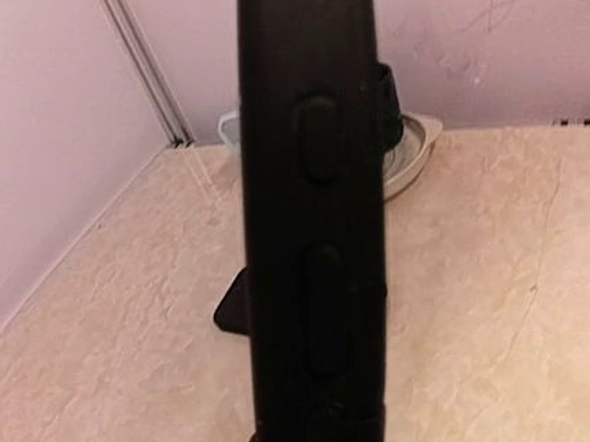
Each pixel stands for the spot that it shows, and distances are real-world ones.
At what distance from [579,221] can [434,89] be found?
0.999 ft

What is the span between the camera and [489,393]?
297mm

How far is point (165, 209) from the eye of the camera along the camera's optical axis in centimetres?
65.1

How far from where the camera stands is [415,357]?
342 millimetres

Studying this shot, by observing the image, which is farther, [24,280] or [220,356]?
[24,280]

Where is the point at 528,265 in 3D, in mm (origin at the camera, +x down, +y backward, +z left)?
(37, -365, -191)

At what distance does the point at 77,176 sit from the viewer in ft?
2.299

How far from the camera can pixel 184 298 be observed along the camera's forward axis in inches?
19.22

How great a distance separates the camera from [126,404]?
40.0cm

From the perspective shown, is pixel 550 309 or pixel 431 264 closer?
pixel 550 309

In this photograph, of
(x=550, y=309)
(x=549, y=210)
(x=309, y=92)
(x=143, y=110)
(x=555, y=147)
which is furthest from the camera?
(x=143, y=110)

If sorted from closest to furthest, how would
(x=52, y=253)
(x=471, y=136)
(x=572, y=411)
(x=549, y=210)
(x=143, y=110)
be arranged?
(x=572, y=411)
(x=549, y=210)
(x=471, y=136)
(x=52, y=253)
(x=143, y=110)

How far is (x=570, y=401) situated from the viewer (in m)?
0.266

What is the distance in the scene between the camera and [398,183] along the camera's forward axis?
48.8 cm

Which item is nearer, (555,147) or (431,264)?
(431,264)

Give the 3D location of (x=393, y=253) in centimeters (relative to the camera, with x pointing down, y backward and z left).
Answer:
(2.9, -43.5, -8.9)

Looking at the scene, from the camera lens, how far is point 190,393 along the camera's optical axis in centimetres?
38.8

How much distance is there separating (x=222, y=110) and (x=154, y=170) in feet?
0.522

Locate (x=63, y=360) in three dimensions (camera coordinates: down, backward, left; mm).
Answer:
(153, -475, 253)

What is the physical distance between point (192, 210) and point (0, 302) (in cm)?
31.1

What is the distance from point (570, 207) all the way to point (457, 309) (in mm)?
151

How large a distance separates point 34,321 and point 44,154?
25.0cm

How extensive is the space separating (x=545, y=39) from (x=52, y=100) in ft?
2.246
